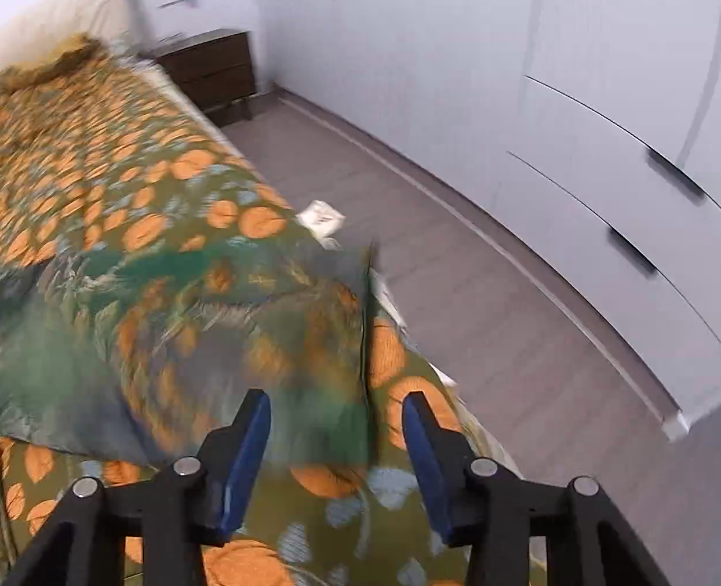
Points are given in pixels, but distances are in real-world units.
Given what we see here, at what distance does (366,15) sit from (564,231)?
2.987ft

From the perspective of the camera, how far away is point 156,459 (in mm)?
168

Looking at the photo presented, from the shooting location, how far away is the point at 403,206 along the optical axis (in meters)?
1.11

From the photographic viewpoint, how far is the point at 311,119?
4.957 feet

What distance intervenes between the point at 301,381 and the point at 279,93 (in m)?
1.96

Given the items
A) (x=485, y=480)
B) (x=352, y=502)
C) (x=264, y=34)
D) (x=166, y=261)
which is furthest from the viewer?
(x=264, y=34)

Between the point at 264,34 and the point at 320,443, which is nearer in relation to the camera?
the point at 320,443

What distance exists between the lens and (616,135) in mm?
533

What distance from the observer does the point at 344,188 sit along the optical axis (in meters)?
1.17

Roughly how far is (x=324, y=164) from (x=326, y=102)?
0.39 meters

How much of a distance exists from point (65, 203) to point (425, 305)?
792 mm

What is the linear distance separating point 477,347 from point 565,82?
0.65 m

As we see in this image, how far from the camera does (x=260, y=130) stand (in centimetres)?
147.4

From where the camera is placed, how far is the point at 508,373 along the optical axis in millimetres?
767

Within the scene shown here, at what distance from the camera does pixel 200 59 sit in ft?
3.82

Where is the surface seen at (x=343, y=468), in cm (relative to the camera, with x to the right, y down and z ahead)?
(-0.8, 9.1, 17.0)

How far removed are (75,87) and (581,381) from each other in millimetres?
1843

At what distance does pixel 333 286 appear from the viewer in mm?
224

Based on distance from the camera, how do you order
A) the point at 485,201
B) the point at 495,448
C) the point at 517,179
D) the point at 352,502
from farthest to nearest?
the point at 485,201 → the point at 517,179 → the point at 495,448 → the point at 352,502

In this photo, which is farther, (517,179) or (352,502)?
(517,179)

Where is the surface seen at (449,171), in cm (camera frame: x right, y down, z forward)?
(28.1, -37.7, 104.5)

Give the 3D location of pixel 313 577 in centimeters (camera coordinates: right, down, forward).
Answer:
(-2.0, 14.2, 13.5)

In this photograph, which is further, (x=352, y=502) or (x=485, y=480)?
(x=352, y=502)
